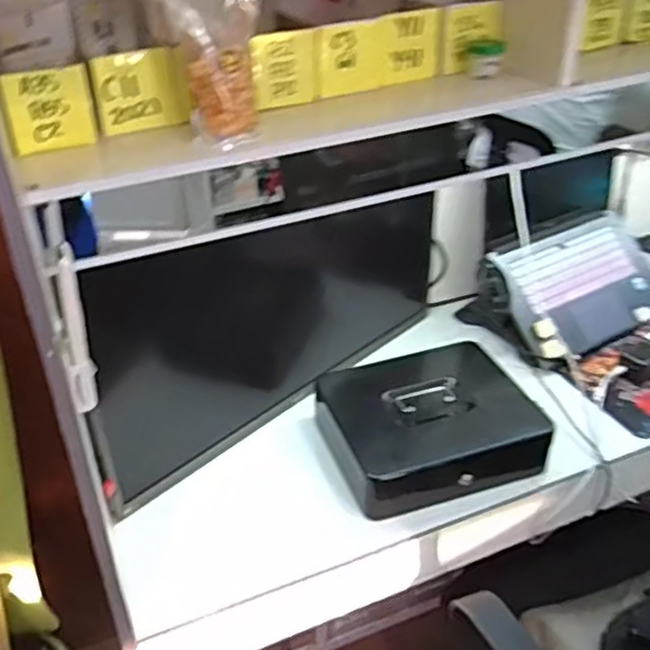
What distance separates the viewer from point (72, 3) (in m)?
0.838

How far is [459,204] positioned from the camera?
125.4cm

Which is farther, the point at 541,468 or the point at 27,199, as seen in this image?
the point at 541,468

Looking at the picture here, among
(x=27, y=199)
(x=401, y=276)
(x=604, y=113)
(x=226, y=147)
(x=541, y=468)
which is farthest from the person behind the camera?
(x=604, y=113)

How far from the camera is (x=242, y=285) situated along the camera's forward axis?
154.8 cm

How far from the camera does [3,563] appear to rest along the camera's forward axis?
3.342ft

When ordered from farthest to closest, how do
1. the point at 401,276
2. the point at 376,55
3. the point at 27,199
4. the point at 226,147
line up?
the point at 401,276 → the point at 376,55 → the point at 226,147 → the point at 27,199

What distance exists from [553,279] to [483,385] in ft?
1.083

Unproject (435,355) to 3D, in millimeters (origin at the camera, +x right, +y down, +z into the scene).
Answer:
(184, 51, 1175)

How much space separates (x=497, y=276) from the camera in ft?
4.172

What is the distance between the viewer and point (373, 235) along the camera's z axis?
57.44 inches

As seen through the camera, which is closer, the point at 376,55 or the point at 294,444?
the point at 376,55

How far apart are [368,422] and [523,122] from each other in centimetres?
160.6

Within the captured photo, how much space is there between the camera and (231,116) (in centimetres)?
76.5

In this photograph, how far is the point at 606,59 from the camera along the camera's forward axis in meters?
1.116

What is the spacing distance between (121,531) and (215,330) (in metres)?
0.635

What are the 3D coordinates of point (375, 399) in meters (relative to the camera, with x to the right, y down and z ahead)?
(0.077, 0.116, 1.086)

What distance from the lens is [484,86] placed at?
37.67 inches

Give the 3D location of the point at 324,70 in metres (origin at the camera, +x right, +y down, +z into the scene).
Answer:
(-0.001, -0.335, 0.881)

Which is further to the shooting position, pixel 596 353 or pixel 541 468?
pixel 596 353

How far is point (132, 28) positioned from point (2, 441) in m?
0.635

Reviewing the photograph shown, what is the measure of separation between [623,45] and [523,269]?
1.327 feet

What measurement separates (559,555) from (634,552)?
4.67 inches
